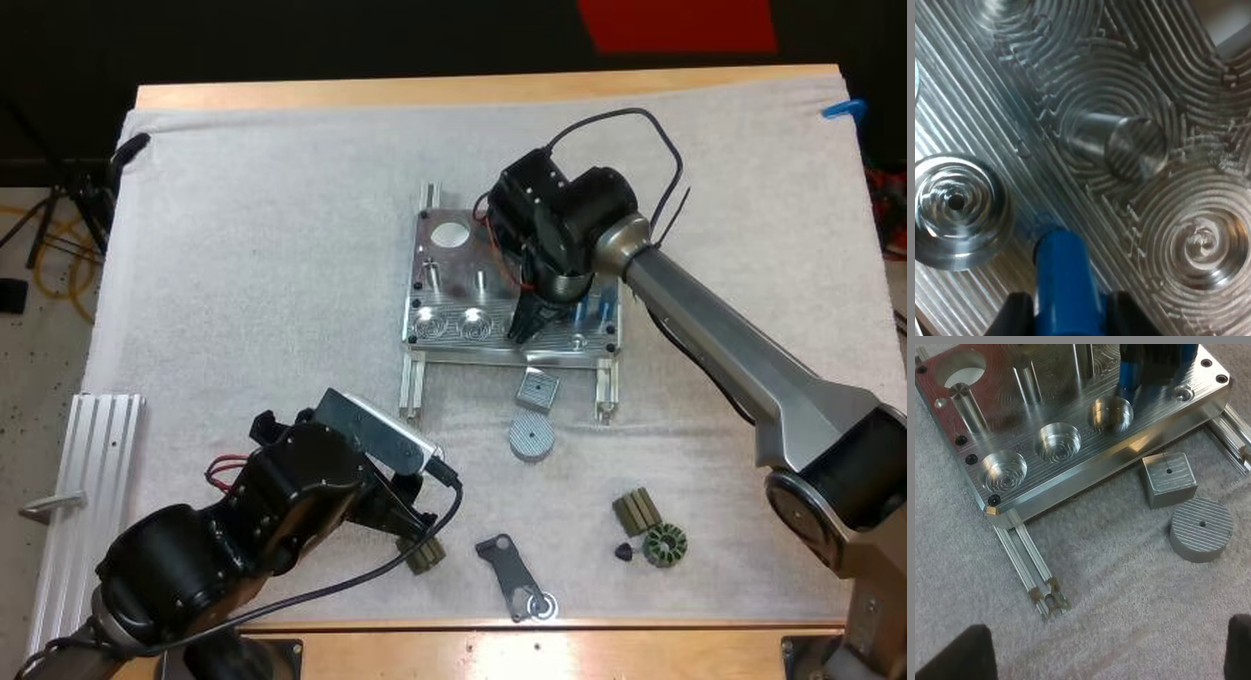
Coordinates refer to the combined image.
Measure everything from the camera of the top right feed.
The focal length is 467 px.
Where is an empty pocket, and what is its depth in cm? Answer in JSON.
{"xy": [952, 212], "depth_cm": 16.2}
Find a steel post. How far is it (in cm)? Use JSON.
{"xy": [1128, 145], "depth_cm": 11.6}
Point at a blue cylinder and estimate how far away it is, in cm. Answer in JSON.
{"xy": [1068, 303], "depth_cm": 10.0}
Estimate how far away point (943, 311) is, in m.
0.16
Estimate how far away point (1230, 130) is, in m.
0.17
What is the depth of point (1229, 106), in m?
0.16
